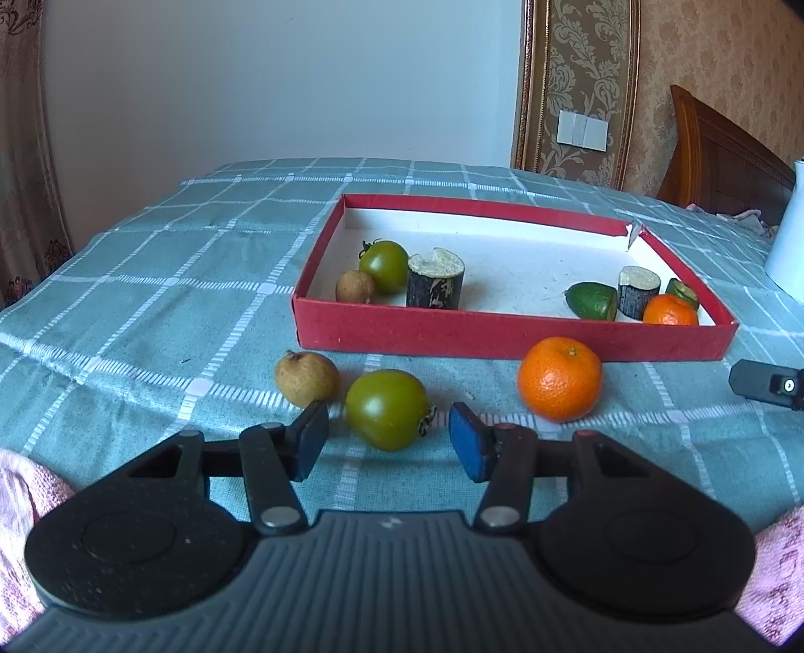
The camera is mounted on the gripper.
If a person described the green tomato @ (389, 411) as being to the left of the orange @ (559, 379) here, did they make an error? no
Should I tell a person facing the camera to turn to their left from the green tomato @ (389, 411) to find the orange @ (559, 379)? yes
